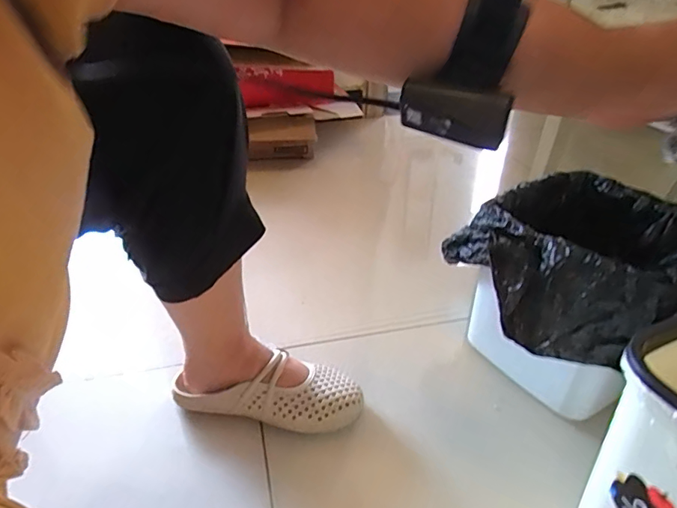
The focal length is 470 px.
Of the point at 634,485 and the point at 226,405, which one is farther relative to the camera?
the point at 226,405

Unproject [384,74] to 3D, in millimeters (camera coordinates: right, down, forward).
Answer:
(31, -121, 321)

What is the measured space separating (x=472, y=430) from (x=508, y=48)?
0.494m

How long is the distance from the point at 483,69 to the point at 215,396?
1.585 feet

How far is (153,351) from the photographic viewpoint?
688 mm

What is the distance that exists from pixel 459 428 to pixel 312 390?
0.203 meters

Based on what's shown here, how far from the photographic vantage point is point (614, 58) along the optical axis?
0.273 metres

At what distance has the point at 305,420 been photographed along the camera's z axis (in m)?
0.576

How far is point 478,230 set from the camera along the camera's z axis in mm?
600

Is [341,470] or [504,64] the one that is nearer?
[504,64]

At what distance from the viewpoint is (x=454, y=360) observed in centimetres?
70.7

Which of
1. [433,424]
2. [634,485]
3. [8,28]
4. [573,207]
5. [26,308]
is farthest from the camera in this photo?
[573,207]

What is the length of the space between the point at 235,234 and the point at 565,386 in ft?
1.518

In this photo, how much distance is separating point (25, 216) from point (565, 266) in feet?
1.633

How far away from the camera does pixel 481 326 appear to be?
2.265 feet

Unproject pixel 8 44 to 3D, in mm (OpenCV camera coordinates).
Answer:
(-97, -62, 135)

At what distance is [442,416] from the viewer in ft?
2.106

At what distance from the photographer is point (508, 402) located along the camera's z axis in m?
0.652

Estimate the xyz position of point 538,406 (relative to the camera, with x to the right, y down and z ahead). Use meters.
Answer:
(0.266, 0.203, 0.642)

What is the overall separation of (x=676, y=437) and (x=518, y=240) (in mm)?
275

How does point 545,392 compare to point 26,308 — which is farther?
point 545,392

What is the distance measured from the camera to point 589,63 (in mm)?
283

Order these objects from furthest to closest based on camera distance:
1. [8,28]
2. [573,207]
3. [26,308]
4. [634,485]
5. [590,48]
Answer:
[573,207]
[634,485]
[590,48]
[26,308]
[8,28]
